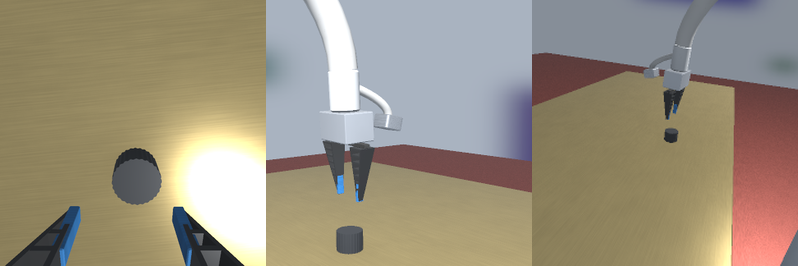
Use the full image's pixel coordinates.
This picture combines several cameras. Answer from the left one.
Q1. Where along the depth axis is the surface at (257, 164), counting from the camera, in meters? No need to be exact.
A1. I'd estimate 0.20 m.

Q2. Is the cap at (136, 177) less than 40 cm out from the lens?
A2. yes

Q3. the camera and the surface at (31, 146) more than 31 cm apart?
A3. no

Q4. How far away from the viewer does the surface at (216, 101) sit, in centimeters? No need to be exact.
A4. Around 18 cm.

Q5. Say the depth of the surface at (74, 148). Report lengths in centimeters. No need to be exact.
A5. About 19 cm.

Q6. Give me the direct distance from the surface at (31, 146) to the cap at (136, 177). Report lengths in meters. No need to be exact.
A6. I get 0.11 m.

